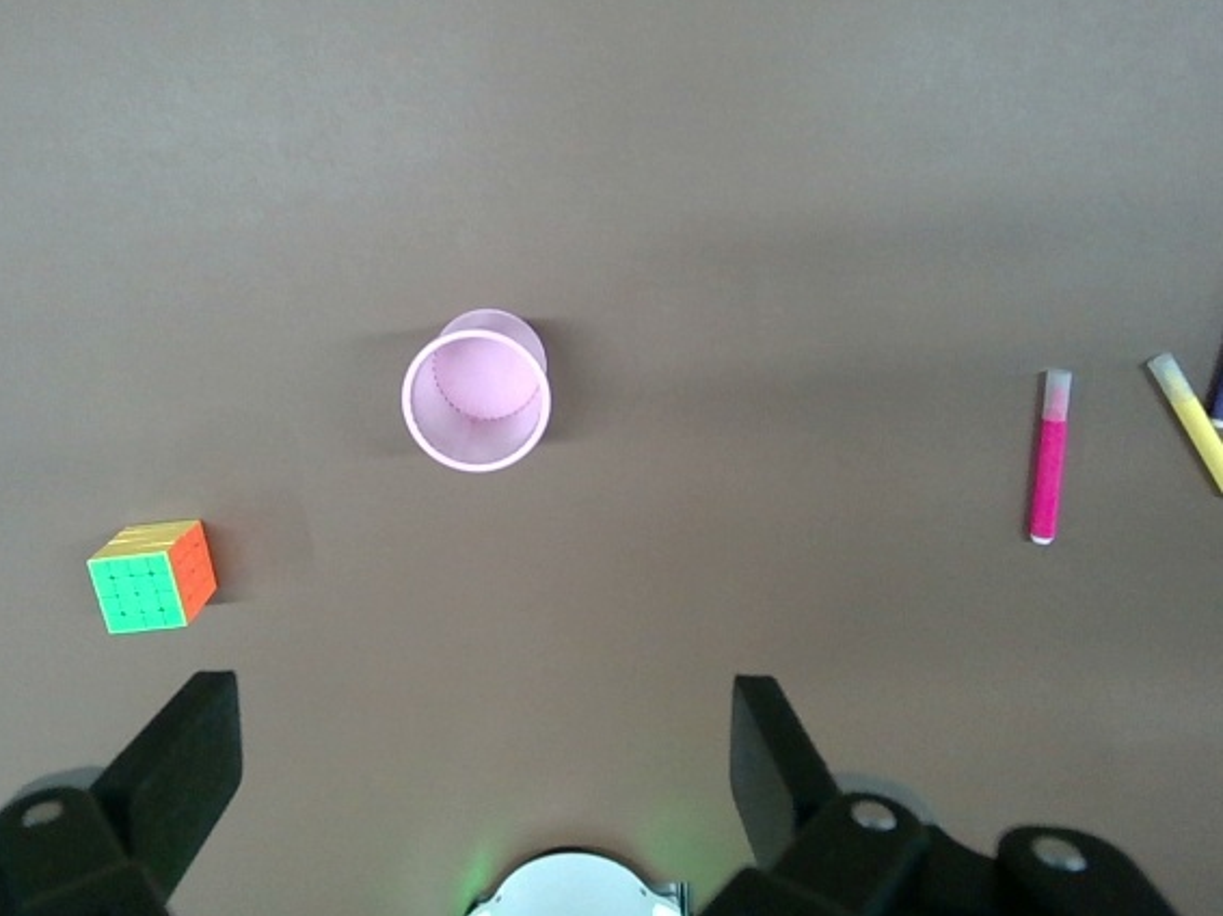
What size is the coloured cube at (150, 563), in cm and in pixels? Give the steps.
Physical size ~ 7.6 cm
Edges: (145, 527), (159, 627)
Size in the image = sqrt((159 - 145)**2 + (627 - 527)**2) = 101 px
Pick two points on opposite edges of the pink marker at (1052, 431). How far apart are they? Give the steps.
Physical size ~ 13.4 cm
Edges: (1040, 543), (1060, 369)
Size in the image = sqrt((1060 - 1040)**2 + (543 - 369)**2) = 175 px
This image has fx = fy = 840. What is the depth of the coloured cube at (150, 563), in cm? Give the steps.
Distance from the camera = focal length * physical size / size in the image = 840 * 7.6 / 101 = 63.2 cm
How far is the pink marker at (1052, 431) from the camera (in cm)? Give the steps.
Distance from the camera = focal length * physical size / size in the image = 840 * 13.4 / 175 = 64.3 cm
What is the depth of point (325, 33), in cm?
54.5
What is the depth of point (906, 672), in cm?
67.5
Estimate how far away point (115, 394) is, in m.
0.618
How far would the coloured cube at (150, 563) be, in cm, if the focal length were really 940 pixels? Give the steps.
Distance from the camera = focal length * physical size / size in the image = 940 * 7.6 / 101 = 70.7 cm
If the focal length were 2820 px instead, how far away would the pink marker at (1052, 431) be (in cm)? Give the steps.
Distance from the camera = focal length * physical size / size in the image = 2820 * 13.4 / 175 = 215.9 cm
